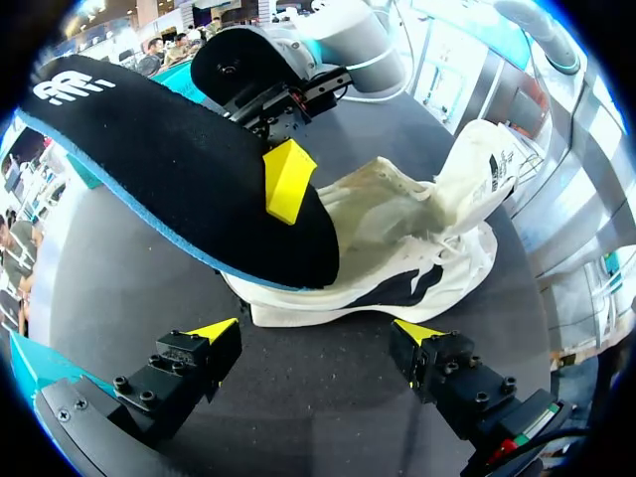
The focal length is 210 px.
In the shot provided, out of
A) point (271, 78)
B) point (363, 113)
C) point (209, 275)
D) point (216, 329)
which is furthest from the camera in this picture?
point (363, 113)

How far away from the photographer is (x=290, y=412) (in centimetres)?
14.6

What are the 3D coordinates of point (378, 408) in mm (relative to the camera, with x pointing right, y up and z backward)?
(59, -157, -148)

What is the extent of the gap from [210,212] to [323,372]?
168 mm

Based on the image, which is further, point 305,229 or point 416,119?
point 416,119

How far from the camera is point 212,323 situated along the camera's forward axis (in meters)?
0.183

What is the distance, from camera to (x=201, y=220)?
0.066 metres

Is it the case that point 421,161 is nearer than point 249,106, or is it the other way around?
point 249,106

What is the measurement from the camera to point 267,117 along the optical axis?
0.129 metres

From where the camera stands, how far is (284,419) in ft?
0.464

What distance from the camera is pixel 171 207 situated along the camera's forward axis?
0.056m

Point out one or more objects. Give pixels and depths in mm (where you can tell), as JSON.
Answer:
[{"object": "insole", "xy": [170, 169], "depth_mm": 57}, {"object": "shoe", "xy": [397, 229]}]

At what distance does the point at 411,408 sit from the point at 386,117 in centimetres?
51.2

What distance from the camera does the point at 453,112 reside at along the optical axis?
178.1 cm

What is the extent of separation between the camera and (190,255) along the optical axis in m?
0.217

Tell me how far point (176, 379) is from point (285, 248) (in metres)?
0.076

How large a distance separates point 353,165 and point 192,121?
10.39 inches

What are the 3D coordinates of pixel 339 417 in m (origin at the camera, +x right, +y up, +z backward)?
(0.021, -0.161, -0.144)
